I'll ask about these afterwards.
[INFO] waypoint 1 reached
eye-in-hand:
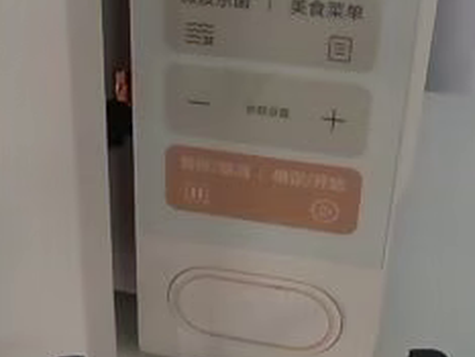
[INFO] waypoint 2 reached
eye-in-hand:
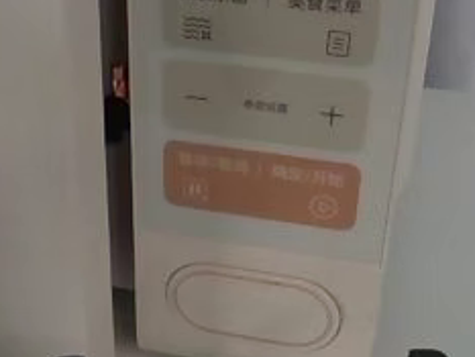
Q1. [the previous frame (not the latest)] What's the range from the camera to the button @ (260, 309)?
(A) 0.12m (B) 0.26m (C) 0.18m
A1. B

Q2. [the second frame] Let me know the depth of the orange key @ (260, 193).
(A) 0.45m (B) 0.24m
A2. B

